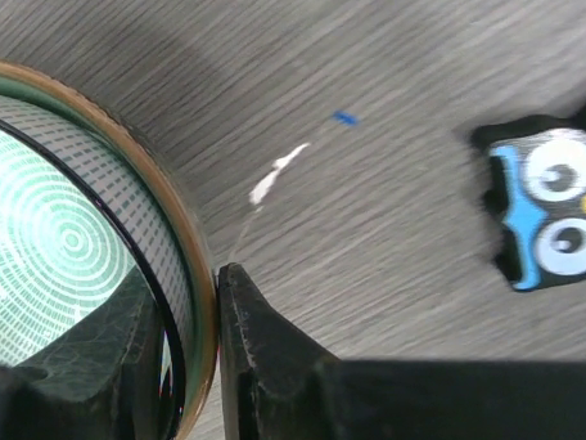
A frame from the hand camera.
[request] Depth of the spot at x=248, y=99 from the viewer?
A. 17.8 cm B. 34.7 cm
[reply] A
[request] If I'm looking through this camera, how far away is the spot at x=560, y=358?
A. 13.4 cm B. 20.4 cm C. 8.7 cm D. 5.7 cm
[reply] B
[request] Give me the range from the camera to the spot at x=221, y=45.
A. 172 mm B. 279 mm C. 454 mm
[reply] A
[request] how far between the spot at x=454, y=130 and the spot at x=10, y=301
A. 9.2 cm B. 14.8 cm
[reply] B
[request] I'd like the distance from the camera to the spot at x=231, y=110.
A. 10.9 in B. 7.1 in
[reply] B
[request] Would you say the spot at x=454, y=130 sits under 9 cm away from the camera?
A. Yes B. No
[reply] B
